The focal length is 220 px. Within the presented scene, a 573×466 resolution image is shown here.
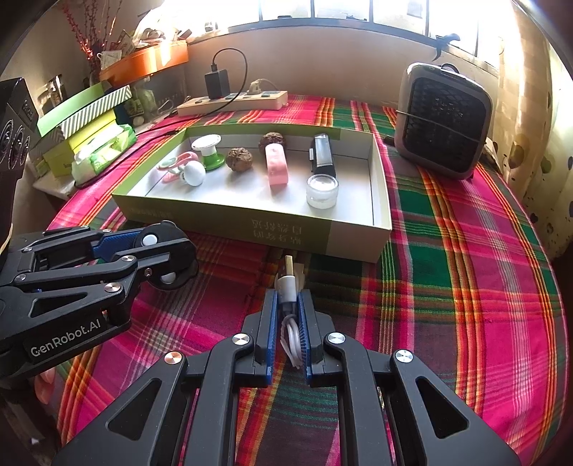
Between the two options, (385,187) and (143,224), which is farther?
(143,224)

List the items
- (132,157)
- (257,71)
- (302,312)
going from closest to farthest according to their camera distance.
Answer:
(302,312)
(132,157)
(257,71)

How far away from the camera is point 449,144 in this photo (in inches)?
7.17

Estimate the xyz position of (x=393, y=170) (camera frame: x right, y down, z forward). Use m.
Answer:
(0.125, -0.081, 0.222)

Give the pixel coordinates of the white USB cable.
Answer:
[288,287]

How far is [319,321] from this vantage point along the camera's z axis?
0.298ft

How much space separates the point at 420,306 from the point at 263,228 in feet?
0.387

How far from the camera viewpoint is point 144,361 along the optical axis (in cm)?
10.4

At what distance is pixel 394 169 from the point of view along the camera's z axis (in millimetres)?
222

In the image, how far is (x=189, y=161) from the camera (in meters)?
0.199

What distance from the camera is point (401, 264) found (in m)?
0.144

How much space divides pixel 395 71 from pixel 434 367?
565 millimetres

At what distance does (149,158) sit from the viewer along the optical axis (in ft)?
0.658

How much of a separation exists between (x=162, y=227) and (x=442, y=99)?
0.291 m

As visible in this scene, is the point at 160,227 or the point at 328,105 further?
the point at 328,105

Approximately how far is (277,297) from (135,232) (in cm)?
10.2

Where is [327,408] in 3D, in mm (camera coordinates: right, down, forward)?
(22, 88, 90)

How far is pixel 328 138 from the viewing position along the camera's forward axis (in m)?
0.209
